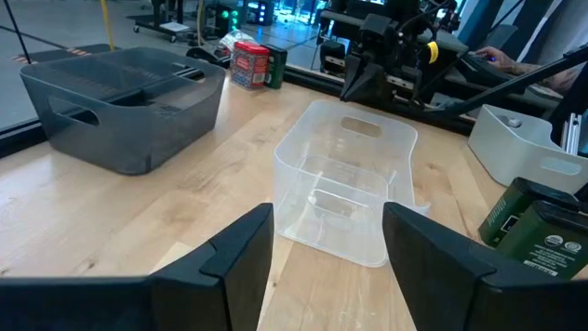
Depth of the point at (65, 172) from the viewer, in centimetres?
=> 29.0 centimetres from the camera.
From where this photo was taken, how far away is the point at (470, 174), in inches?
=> Looks like 18.6 inches.
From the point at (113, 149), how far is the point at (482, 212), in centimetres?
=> They're about 44.1 centimetres apart.
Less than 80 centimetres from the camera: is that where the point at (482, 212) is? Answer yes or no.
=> yes
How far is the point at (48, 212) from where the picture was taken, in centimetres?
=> Around 24.7 centimetres.
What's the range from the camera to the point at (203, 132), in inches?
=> Roughly 15.8 inches from the viewpoint.
